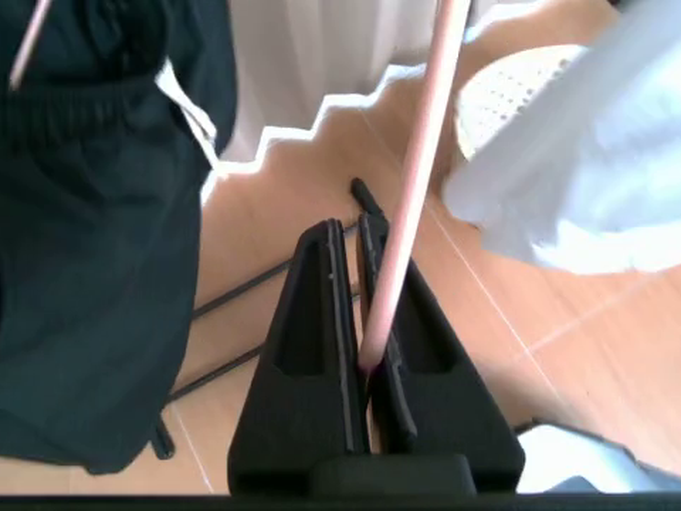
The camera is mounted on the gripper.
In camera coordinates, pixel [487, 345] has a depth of 116cm.
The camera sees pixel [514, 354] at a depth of 115cm.
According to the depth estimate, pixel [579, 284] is 120cm from the camera.
